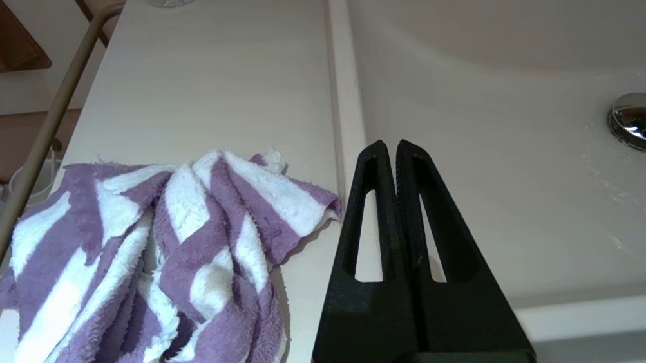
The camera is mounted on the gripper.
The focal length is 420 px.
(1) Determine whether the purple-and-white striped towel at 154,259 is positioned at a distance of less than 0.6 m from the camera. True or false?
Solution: True
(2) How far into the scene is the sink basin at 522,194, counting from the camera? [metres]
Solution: 0.344
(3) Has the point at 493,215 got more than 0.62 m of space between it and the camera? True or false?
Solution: False
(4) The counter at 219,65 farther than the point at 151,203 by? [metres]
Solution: 0.137
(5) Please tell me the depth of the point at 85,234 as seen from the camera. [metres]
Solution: 0.261
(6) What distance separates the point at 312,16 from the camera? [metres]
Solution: 0.433
